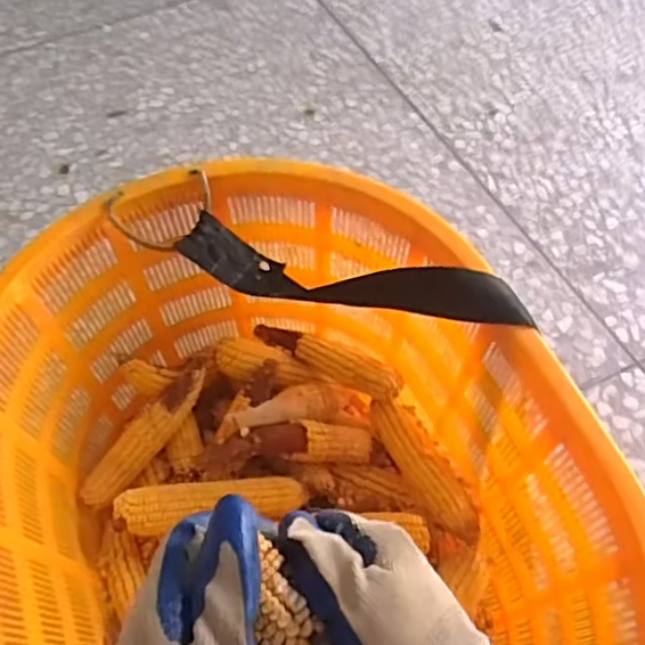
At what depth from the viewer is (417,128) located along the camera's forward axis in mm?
1209

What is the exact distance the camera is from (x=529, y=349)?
576mm

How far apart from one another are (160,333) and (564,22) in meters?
1.069

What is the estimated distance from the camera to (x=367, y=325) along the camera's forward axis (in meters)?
0.801

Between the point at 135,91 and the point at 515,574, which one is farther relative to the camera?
the point at 135,91

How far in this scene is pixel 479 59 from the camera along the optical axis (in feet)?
4.342

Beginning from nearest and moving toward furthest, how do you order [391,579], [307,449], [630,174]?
[391,579] → [307,449] → [630,174]

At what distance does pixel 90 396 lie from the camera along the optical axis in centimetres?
74.7

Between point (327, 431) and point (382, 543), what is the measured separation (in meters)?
0.451

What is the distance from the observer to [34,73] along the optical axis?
1.324 meters

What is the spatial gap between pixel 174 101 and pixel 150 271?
0.612 meters

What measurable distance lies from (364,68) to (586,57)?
0.418 metres

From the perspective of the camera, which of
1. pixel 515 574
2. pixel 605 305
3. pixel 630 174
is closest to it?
pixel 515 574

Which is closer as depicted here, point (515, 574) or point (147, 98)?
point (515, 574)

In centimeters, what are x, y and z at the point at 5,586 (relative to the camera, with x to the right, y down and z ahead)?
(-23.6, 19.6, 51.9)

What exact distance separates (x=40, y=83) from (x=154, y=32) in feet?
0.795

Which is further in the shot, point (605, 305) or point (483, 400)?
point (605, 305)

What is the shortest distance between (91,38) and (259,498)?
3.486 ft

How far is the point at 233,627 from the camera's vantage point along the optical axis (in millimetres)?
269

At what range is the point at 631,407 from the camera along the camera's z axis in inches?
35.45

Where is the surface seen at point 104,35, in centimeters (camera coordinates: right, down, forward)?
(-42.7, -56.1, 138.0)

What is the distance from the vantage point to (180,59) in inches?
52.40

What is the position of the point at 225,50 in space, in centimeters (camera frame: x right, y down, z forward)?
(-18.6, -52.0, 134.8)
